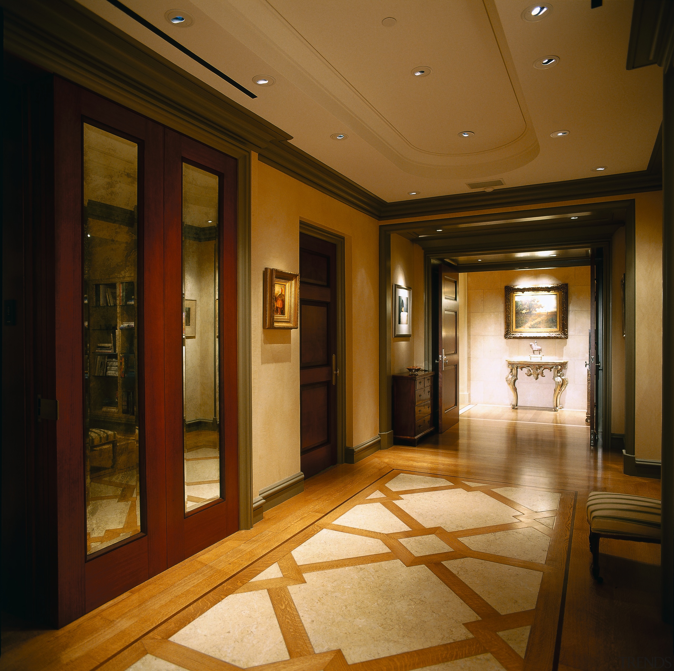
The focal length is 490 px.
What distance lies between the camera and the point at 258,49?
2.64m

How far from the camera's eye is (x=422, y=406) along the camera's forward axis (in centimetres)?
620

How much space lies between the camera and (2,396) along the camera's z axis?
226cm

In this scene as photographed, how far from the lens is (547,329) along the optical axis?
8805mm

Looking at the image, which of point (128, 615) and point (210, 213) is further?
point (210, 213)

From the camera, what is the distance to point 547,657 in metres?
2.08

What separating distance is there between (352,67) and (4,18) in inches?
70.2

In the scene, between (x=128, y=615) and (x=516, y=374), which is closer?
(x=128, y=615)

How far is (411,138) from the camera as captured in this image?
13.7 ft

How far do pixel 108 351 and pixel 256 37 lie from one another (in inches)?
71.3

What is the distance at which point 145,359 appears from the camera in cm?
272

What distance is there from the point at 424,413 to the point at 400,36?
450 centimetres

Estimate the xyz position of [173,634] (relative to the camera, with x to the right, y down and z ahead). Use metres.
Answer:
(-0.74, 1.35, 2.24)

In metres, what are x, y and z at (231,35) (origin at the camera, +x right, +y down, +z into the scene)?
(-0.52, -1.48, 2.44)

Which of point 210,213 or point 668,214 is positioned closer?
point 668,214

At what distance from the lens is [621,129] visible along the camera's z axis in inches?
143

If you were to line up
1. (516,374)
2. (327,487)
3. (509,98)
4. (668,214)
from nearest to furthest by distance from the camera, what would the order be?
(668,214), (509,98), (327,487), (516,374)

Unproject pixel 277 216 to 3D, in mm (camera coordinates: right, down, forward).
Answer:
(-469, -945, 3926)

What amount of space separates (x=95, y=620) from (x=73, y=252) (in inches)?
68.4

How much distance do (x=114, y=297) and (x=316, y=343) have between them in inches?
97.4

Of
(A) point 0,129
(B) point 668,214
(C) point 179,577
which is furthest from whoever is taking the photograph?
(C) point 179,577

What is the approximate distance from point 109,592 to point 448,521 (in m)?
2.24

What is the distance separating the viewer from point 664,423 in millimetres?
2330
